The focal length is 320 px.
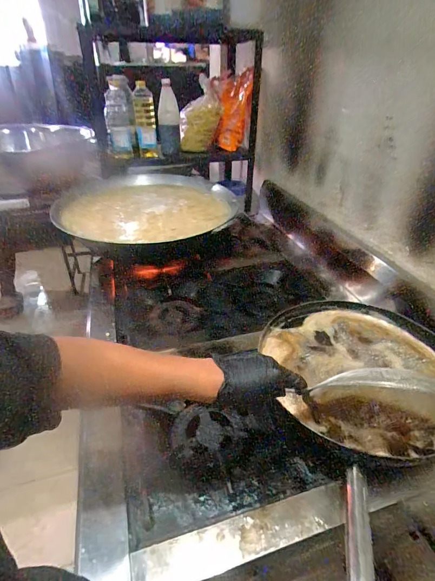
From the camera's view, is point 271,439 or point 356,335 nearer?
point 271,439

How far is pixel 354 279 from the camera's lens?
903 mm

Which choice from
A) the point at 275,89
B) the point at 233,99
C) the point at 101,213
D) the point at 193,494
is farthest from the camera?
the point at 233,99

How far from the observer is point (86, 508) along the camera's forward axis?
0.44 meters

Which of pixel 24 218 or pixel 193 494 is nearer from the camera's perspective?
pixel 193 494

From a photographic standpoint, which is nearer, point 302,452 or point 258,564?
point 258,564

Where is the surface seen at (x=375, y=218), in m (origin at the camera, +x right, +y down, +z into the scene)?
(0.414, -0.189, 0.827)

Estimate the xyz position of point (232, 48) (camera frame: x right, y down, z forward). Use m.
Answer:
(0.071, -1.152, 1.507)

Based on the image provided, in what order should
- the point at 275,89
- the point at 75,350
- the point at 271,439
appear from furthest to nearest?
the point at 275,89 → the point at 271,439 → the point at 75,350

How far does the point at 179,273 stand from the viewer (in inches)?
39.98

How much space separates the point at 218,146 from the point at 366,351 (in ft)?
3.86

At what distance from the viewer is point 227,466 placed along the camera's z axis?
496mm

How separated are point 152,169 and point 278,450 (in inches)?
50.59

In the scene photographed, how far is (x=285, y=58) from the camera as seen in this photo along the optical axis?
1027mm

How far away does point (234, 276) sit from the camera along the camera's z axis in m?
0.97

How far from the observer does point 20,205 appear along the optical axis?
48.12 inches

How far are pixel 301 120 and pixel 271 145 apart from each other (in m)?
0.18

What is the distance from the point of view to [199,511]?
44.3 centimetres

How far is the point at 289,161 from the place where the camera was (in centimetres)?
131.7

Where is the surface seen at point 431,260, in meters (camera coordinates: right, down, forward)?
(0.453, -0.064, 0.669)

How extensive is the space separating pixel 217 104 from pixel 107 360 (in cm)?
138.7

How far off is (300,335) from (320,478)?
0.891 feet

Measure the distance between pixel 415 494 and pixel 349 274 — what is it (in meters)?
0.57
